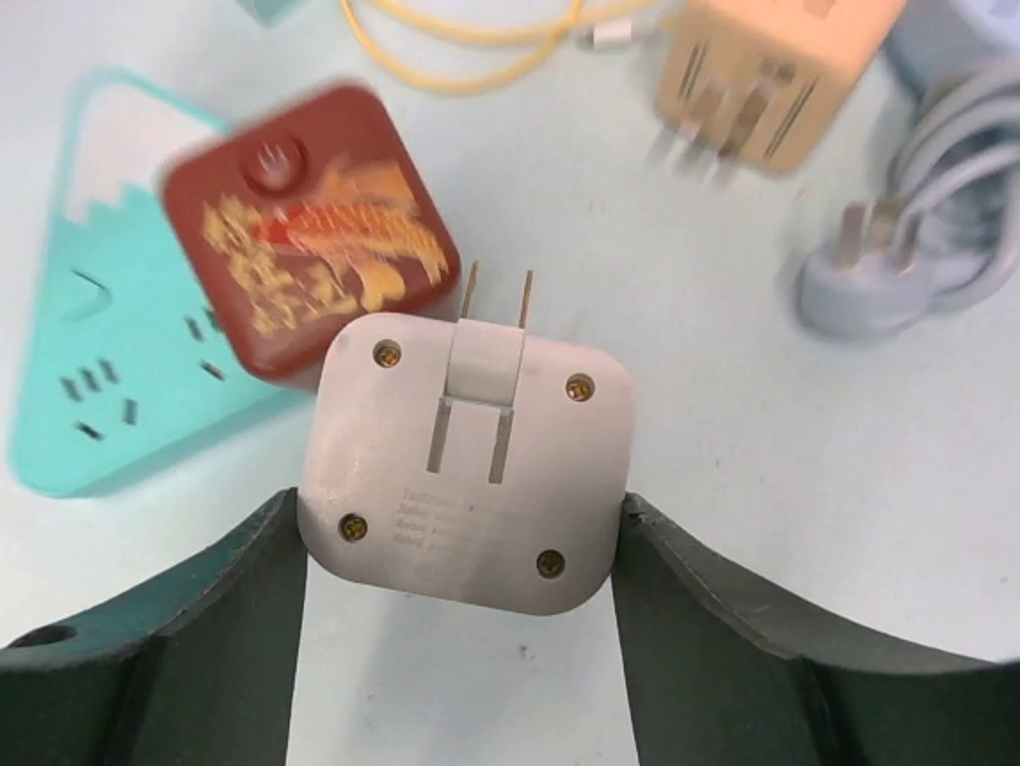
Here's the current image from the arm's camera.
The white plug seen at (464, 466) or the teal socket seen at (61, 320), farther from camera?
The teal socket
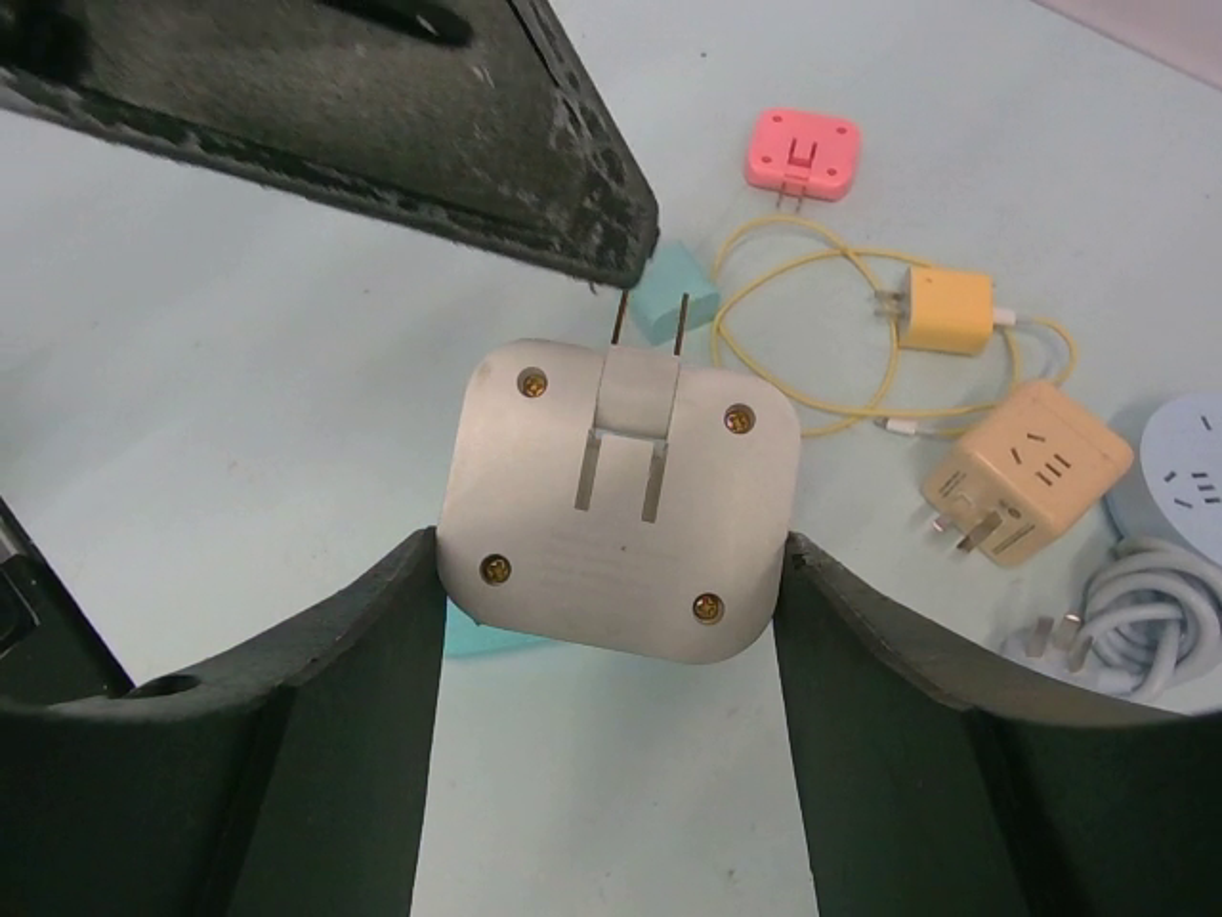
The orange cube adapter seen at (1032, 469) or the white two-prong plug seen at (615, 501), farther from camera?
The orange cube adapter
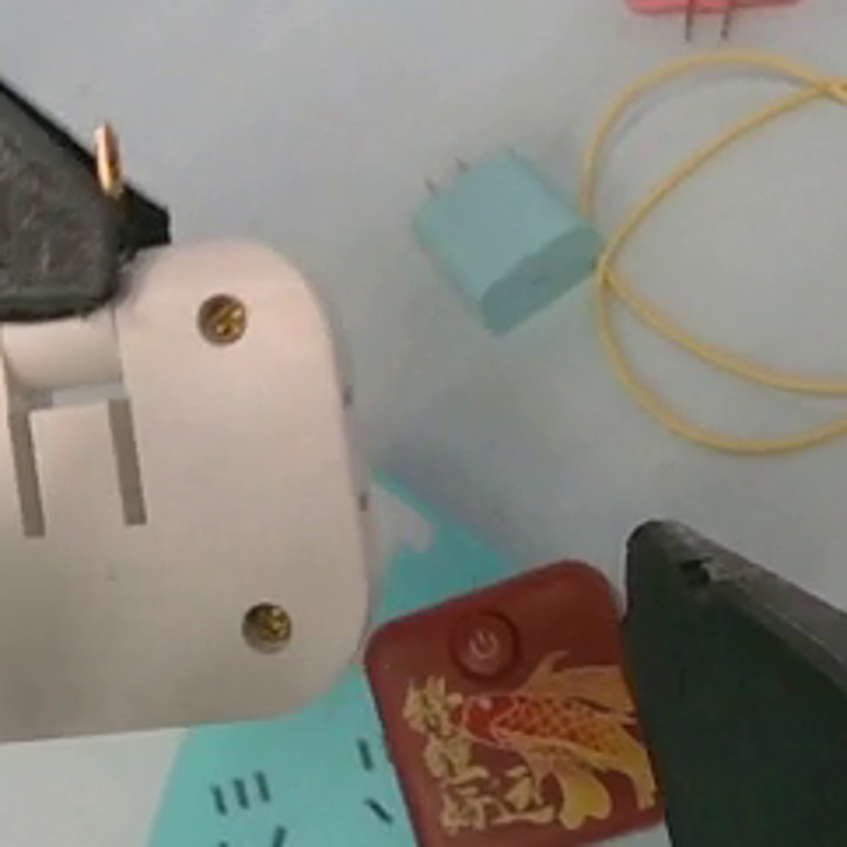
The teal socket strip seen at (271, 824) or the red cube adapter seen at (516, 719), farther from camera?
The teal socket strip
